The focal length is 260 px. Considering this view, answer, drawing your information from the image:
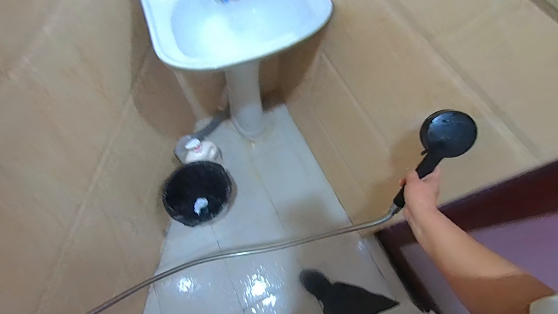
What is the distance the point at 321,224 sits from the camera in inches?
48.53

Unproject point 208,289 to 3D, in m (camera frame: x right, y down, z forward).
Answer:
(-0.295, 0.553, 1.100)

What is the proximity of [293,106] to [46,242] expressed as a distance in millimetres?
1075

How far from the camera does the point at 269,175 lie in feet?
4.314

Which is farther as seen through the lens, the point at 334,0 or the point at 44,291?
the point at 334,0

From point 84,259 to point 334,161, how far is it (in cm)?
92.0

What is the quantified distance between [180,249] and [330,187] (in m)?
0.747

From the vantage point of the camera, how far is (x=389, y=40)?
603 mm

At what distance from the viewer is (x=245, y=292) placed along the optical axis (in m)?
1.116

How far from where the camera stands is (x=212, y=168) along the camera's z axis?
3.479ft

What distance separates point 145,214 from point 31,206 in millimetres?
477

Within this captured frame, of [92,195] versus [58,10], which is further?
[92,195]

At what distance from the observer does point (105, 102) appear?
673 millimetres

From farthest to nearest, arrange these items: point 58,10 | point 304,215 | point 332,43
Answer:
point 304,215
point 332,43
point 58,10

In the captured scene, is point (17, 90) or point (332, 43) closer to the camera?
point (17, 90)

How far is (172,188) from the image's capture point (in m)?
1.052

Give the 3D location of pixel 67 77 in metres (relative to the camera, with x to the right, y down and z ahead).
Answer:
(-0.439, -0.165, 0.547)

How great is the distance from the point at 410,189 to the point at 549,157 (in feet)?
0.652

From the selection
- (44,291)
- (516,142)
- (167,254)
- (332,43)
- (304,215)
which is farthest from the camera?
(304,215)

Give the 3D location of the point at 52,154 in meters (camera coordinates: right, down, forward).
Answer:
(-0.460, -0.006, 0.535)

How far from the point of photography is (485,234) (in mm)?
619

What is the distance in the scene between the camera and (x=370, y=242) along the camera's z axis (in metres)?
1.174

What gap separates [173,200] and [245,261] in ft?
1.363
